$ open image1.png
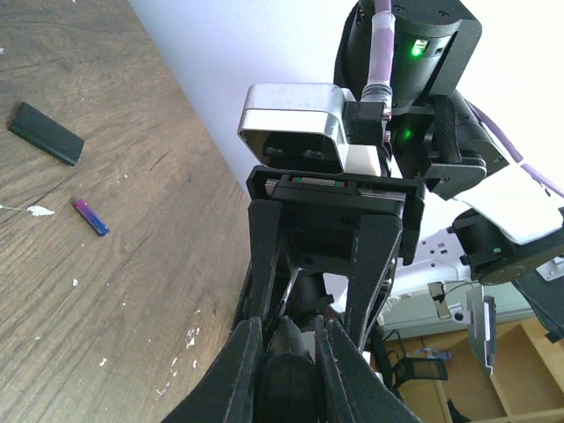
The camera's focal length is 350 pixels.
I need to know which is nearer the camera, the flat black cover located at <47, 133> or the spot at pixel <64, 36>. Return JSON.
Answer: {"answer": "flat black cover located at <47, 133>"}
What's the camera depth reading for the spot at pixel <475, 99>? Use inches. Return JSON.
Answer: {"answer_in": 25.8}
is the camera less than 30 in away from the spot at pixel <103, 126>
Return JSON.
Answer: {"answer": true}
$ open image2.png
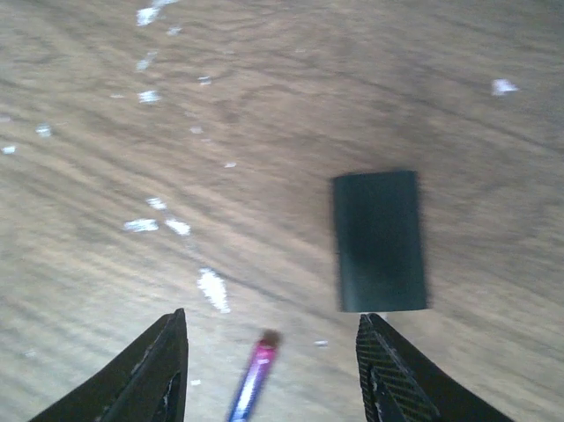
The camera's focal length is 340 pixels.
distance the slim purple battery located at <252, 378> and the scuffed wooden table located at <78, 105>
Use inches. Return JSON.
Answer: {"answer_in": 6.6}
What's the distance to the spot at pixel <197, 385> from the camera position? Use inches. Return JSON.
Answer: {"answer_in": 6.8}
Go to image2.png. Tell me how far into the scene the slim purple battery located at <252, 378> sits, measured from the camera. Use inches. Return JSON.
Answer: {"answer_in": 6.3}
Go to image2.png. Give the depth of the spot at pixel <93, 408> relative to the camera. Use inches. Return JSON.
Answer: {"answer_in": 2.1}
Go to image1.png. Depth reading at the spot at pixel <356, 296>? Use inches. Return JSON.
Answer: {"answer_in": 6.1}
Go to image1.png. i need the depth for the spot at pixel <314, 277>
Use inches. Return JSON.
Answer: {"answer_in": 20.7}
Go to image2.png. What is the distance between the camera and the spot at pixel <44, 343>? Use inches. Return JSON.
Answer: {"answer_in": 7.3}
